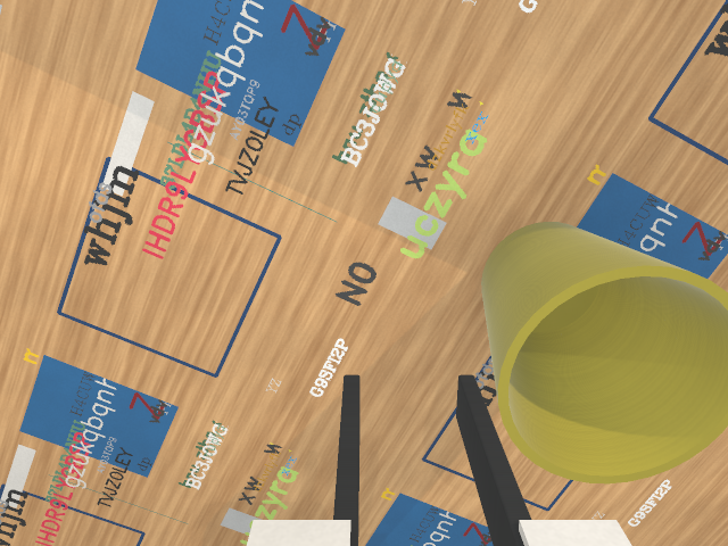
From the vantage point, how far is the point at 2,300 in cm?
23.0

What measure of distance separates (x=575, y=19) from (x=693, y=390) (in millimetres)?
129

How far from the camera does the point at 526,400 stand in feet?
0.61

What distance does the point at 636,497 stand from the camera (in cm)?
27.0

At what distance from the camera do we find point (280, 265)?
0.22m

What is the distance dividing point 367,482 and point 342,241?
0.12 m

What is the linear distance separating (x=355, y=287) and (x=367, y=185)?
0.140 feet

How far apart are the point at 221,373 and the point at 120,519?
102 mm

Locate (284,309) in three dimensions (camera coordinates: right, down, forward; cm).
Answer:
(-3.3, 1.6, 23.2)

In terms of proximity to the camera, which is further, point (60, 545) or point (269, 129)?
point (60, 545)

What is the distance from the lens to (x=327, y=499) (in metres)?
0.27

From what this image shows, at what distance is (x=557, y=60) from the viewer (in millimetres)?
196

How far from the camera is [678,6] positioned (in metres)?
0.19

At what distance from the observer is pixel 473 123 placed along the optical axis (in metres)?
0.20

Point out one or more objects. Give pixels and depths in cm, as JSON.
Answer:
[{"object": "cup", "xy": [603, 354], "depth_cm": 20.9}]

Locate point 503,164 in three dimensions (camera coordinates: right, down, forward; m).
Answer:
(0.053, -0.041, 0.209)

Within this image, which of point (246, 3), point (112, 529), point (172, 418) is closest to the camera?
point (246, 3)

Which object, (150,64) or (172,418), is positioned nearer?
(150,64)
